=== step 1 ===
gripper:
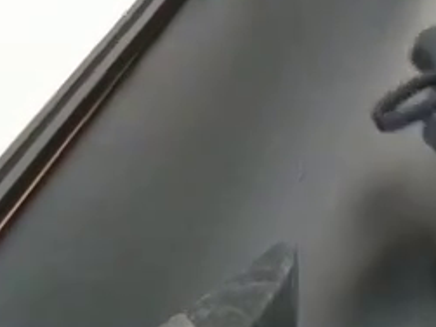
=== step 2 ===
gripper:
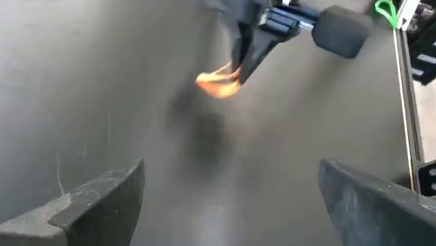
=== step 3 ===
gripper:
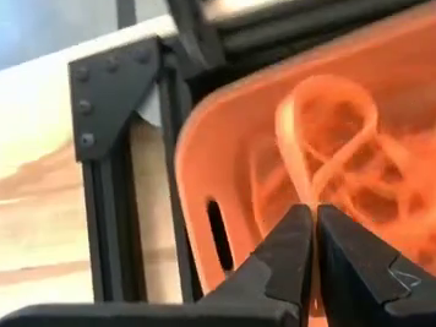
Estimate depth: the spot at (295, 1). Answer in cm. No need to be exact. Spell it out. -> nineteen centimetres
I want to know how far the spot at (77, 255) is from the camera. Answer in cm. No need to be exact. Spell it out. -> twenty-six centimetres
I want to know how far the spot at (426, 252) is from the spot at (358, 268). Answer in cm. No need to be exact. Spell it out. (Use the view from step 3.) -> ten centimetres
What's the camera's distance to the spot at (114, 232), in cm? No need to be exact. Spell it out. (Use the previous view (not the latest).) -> eight centimetres
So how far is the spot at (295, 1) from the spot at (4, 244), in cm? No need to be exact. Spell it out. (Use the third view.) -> twenty-four centimetres
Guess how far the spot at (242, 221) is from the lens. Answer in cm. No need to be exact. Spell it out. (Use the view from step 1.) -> thirty-nine centimetres
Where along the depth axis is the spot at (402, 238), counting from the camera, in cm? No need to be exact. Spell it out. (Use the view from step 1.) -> thirty-nine centimetres
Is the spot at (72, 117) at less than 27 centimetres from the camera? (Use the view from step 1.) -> no
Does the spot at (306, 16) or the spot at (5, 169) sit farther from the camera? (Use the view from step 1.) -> the spot at (306, 16)
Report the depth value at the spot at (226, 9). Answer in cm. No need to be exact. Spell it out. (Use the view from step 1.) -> fifty-one centimetres
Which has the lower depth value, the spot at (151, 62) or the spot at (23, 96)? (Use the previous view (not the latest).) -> the spot at (23, 96)
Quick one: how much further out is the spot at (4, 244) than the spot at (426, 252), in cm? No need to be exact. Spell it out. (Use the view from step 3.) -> fourteen centimetres
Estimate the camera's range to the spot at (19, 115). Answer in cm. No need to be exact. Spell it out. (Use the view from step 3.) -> twenty-nine centimetres
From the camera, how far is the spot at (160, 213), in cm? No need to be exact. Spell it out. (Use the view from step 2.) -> twenty-nine centimetres
